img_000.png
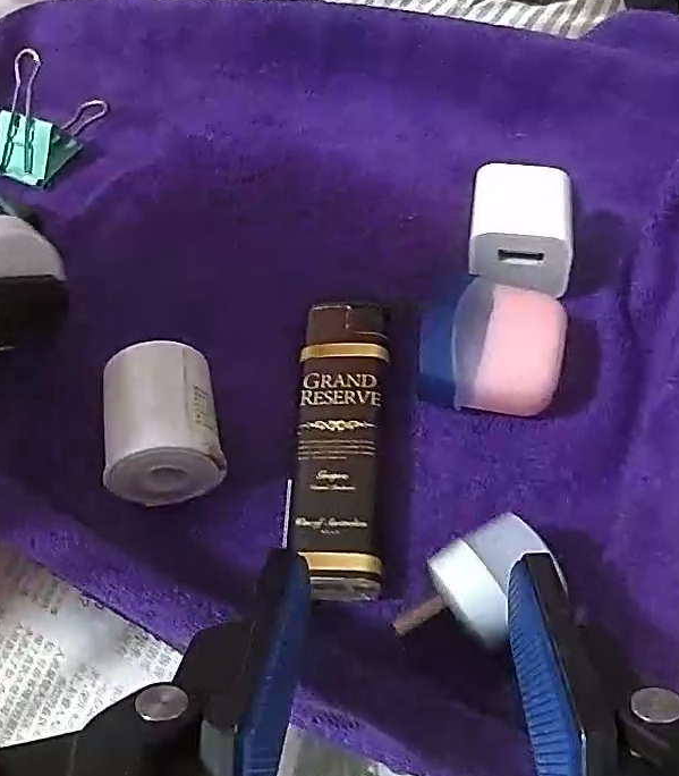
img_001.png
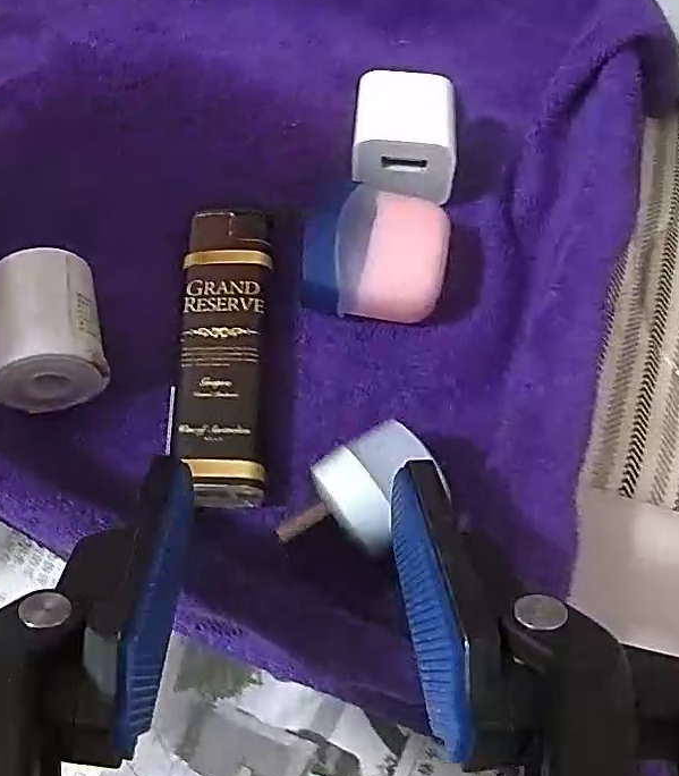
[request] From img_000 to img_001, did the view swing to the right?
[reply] yes
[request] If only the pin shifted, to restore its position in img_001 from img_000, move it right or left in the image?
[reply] left
